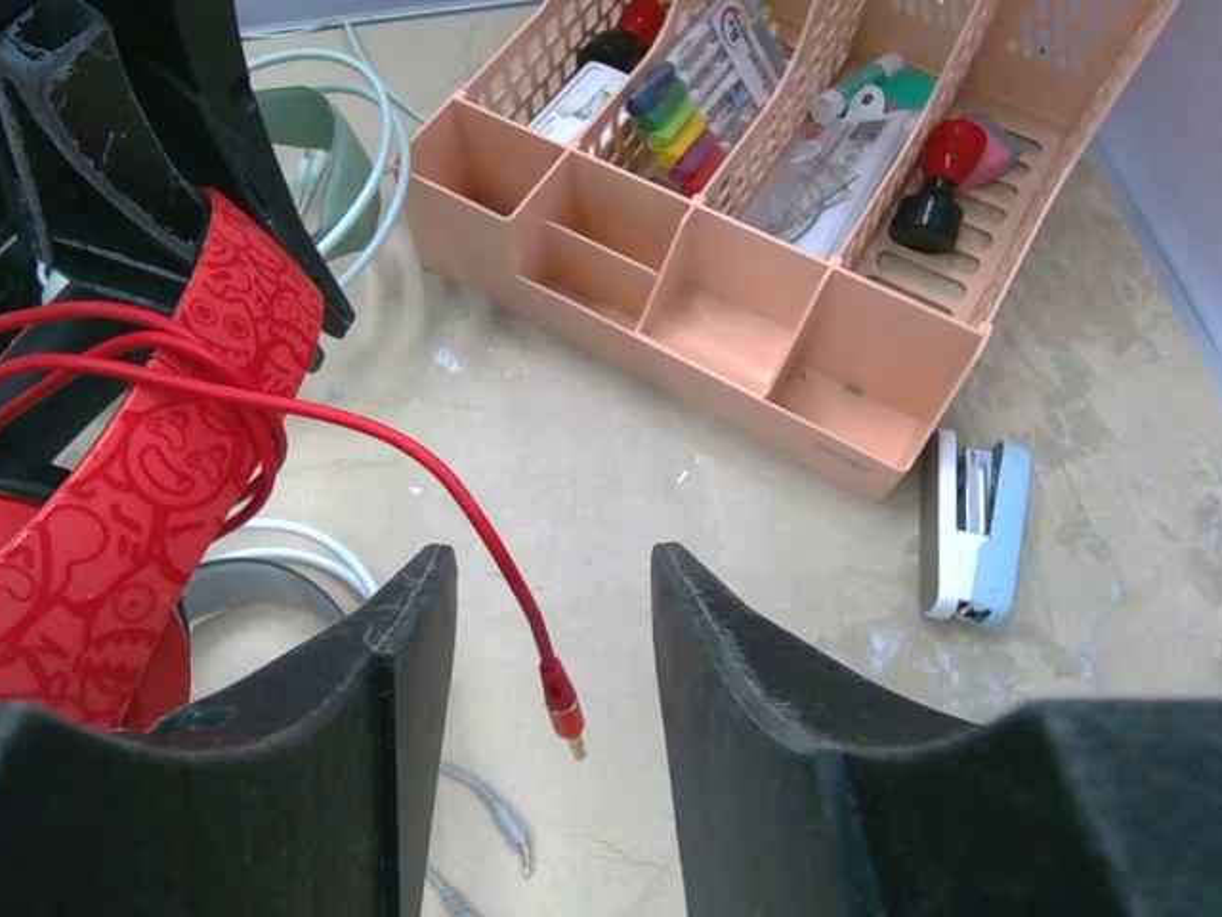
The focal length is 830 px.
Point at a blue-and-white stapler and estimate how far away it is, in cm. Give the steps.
Location: (976, 478)
Endpoints: (958, 619), (980, 450)
Apparent size = sqrt((980 - 958)^2 + (619 - 450)^2) = 170 px
Physical size: about 9.4 cm
Distance = focal length * physical size / apparent size = 830 * 9.4 / 170 = 45.9 cm
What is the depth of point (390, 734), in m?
0.087
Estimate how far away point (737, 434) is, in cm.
48.4
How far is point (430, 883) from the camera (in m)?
0.389
